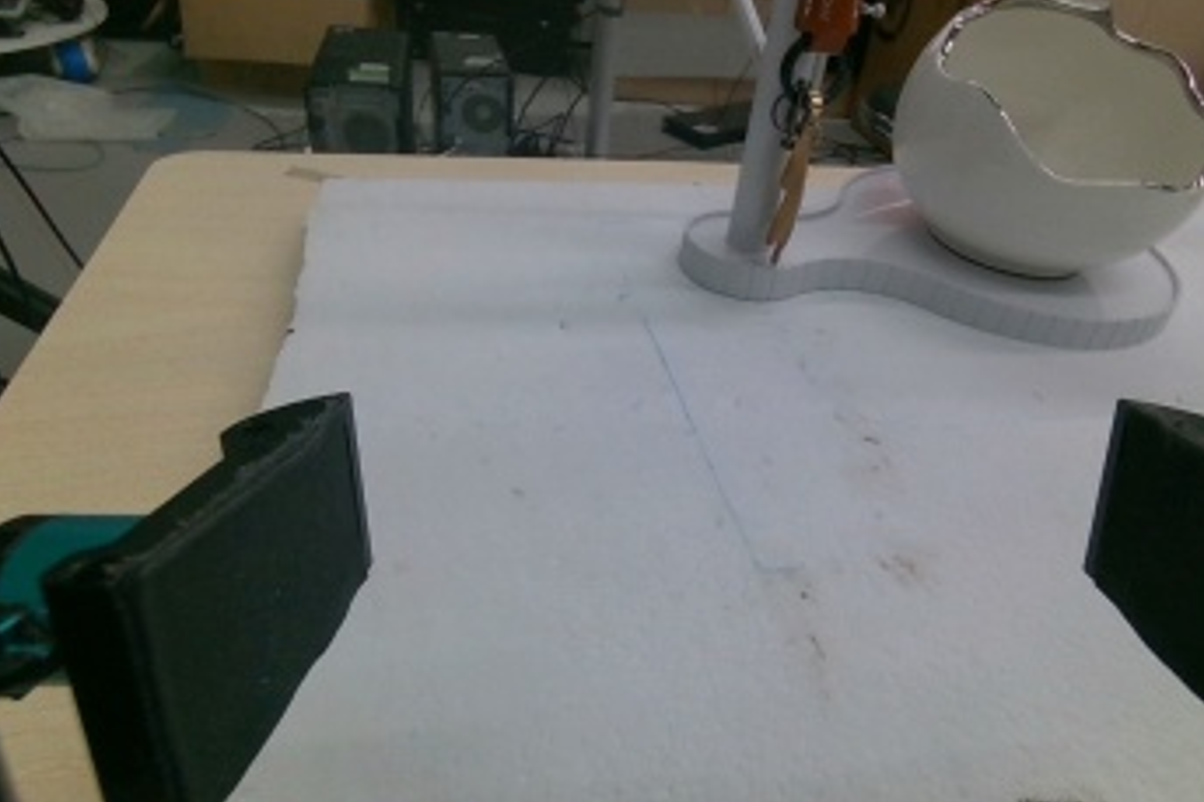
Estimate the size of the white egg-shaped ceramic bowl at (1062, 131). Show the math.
True size ≈ 12.5 cm
Edge pixels: (924, 50), (1167, 229)
Size in pixels = sqrt((1167 - 924)^2 + (229 - 50)^2) = 302 px
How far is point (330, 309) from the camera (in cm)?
28.4
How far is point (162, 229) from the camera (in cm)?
35.0
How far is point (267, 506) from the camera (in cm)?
7.0
